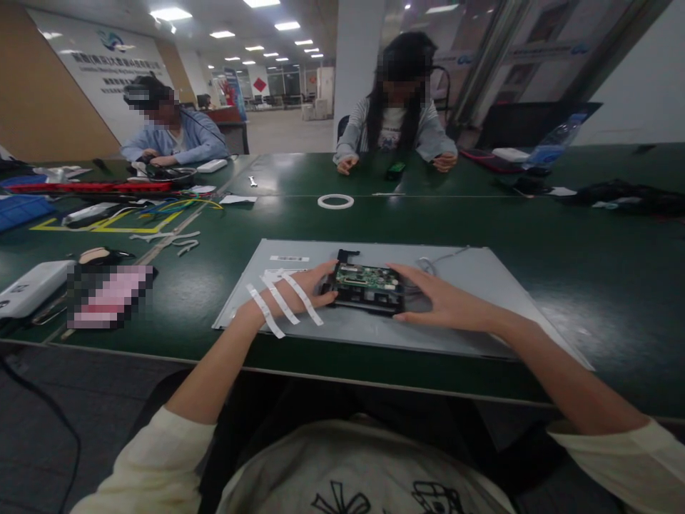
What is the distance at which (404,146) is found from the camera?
1197 millimetres

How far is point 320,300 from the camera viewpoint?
0.31 meters

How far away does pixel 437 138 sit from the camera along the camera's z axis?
3.585 feet

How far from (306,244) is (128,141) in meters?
1.60

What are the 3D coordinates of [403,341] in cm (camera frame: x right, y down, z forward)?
(7.3, 14.4, 31.5)

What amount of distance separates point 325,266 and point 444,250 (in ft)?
0.87

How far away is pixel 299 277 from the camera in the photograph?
31.5 centimetres

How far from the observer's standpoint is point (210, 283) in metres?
0.85

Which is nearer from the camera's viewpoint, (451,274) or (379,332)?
(379,332)

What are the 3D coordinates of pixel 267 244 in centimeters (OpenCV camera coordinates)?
(-16.3, -3.5, 45.5)

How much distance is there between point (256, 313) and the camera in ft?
0.87

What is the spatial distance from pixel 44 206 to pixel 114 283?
684 mm

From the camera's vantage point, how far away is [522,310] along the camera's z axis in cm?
38.1

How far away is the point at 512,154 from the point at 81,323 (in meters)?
1.55

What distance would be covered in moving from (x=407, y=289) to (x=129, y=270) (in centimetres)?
50.6

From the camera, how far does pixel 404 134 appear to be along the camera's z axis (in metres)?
1.17

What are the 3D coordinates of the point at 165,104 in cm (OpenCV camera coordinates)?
(-95.3, -111.2, 97.9)

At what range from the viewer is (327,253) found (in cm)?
45.5

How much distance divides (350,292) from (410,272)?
0.10m
